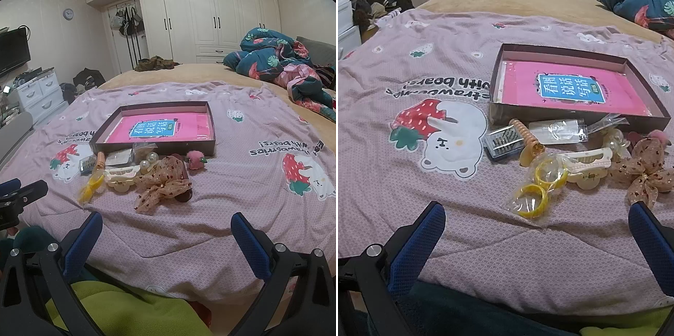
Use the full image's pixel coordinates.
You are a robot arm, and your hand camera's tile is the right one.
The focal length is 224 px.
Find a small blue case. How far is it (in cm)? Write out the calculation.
Location: (501, 142)
Edges: (485, 149), (521, 135)
Size in pixels = sqrt((521 - 485)**2 + (149 - 135)**2) = 39 px
Physical size ~ 4.9 cm
Distance = focal length * physical size / size in pixels = 224 * 4.9 / 39 = 28.1 cm
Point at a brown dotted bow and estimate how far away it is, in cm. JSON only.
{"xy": [648, 171], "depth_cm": 26.6}
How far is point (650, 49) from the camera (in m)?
0.645
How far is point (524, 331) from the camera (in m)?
0.155
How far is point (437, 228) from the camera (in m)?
0.100
